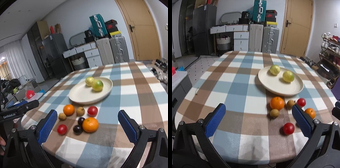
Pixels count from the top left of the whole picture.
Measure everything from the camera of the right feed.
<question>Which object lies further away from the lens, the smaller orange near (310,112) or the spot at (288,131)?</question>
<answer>the smaller orange near (310,112)</answer>
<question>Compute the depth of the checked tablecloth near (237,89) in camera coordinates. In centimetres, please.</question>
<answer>approx. 28.6 centimetres</answer>
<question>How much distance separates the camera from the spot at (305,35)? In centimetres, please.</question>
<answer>approx. 180.5 centimetres</answer>
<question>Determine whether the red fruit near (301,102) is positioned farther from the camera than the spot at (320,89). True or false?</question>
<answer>false</answer>
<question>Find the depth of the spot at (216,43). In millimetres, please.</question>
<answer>approx. 1696 millimetres</answer>
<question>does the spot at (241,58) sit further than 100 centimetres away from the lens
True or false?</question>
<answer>false</answer>
